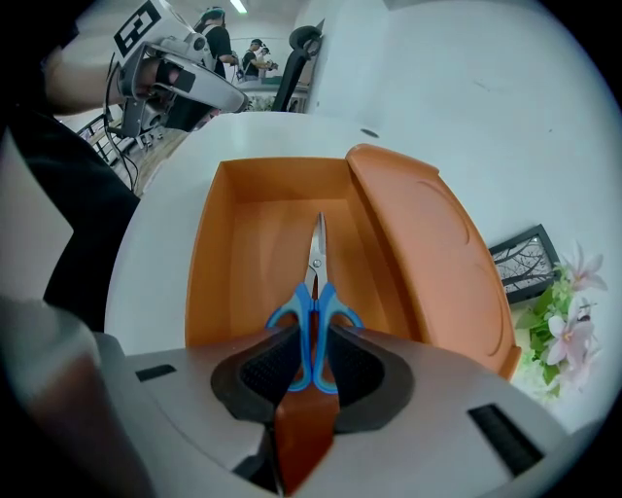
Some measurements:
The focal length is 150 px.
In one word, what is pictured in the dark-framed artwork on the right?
Branches
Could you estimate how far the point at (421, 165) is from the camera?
15.1 cm
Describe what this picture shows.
A gripper holds blue-handled scissors over an open orange box on a white table, with flowers and a framed picture to the right and people in the background.
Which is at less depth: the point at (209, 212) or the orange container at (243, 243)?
the point at (209, 212)
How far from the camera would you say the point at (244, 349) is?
6.2 cm
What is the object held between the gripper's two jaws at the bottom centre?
A pair of scissors
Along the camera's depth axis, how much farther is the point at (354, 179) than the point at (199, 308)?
8.3 cm
